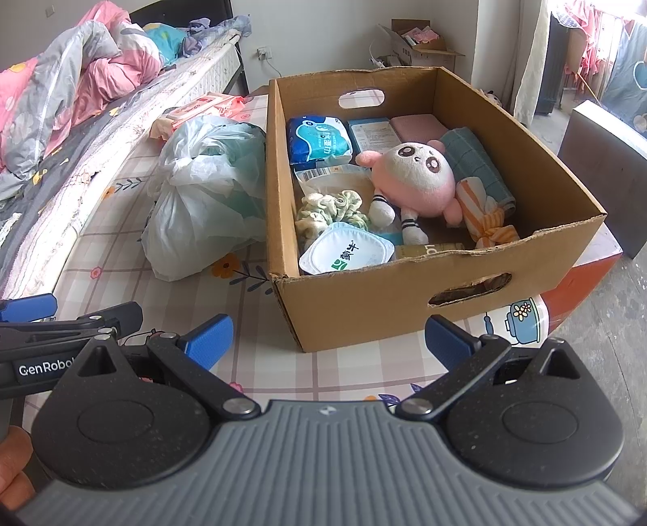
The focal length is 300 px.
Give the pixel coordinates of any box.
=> (388, 287)
